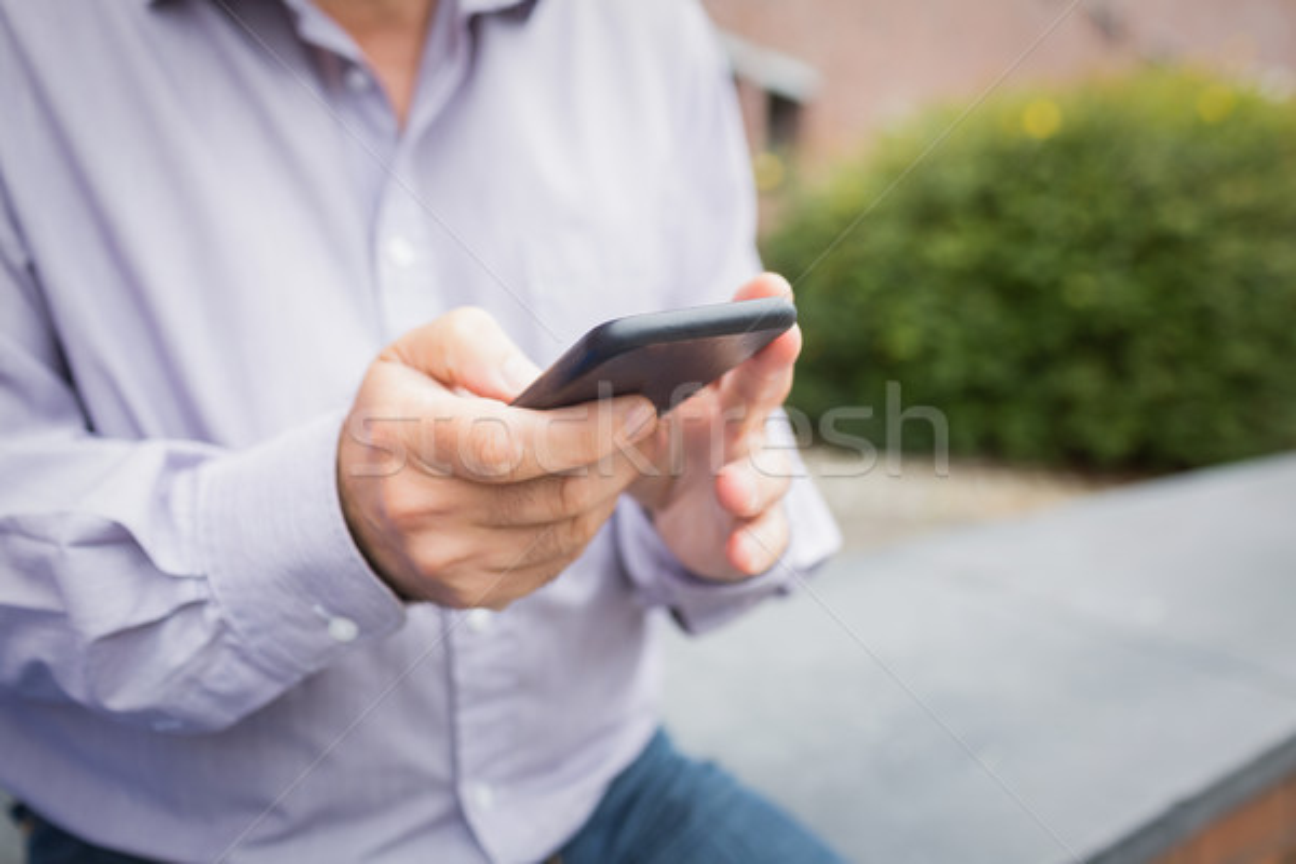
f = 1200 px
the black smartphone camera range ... 47 centimetres
